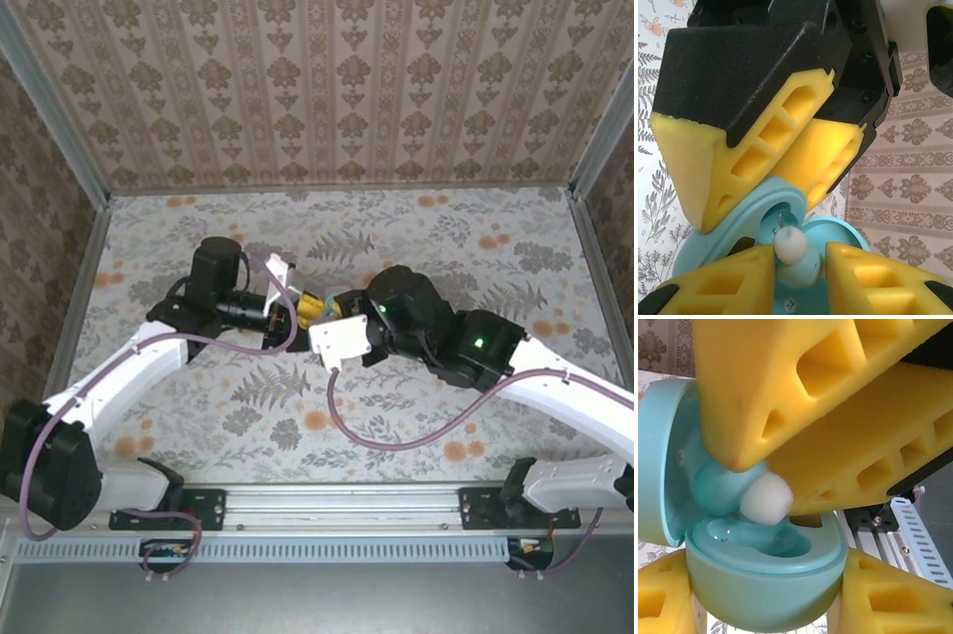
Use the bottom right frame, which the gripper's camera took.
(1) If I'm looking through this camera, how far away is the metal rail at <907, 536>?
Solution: 45.8 cm
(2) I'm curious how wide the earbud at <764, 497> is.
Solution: 1.1 cm
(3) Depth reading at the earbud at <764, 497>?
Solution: 7.6 cm
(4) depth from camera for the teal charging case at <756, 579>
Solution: 6.4 cm
